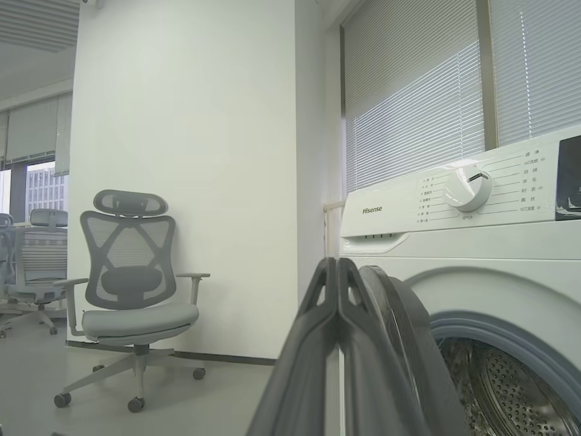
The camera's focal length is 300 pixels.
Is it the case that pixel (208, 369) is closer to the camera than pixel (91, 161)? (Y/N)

Y

